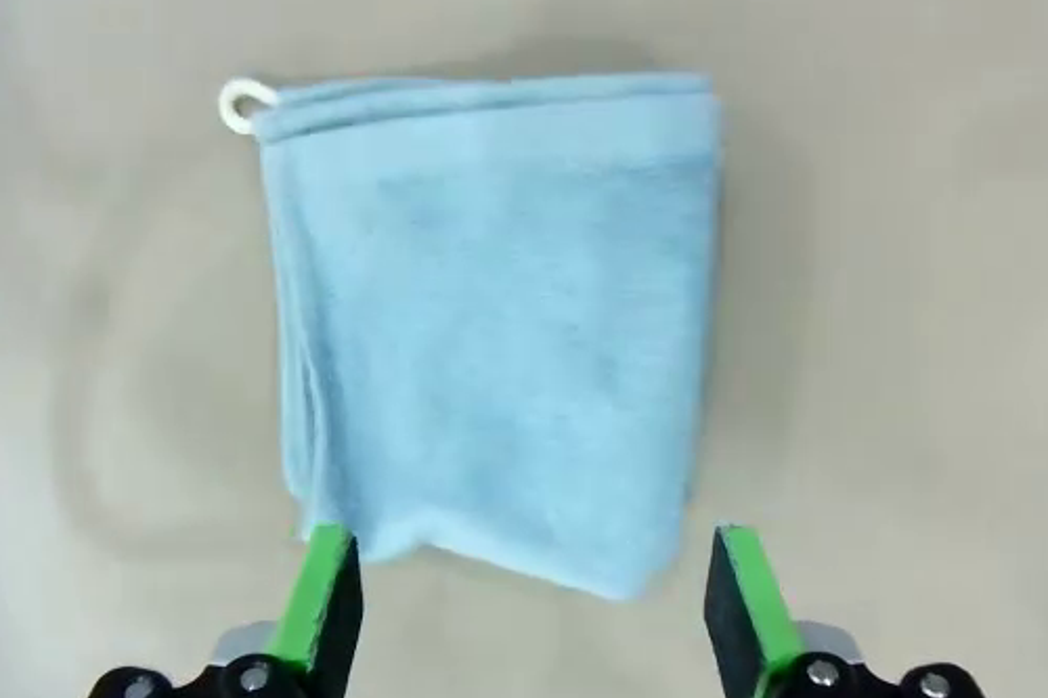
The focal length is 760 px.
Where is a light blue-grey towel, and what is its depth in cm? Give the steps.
Pixel: (495, 246)
Edges: (485, 82), (496, 562)
Apparent size = sqrt((496 - 485)^2 + (562 - 82)^2) = 480 px
Actual size: about 17.3 cm
Depth = focal length * actual size / apparent size = 760 * 17.3 / 480 = 27.4 cm
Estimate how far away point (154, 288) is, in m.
0.313
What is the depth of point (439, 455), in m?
0.298
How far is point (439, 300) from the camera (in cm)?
28.4
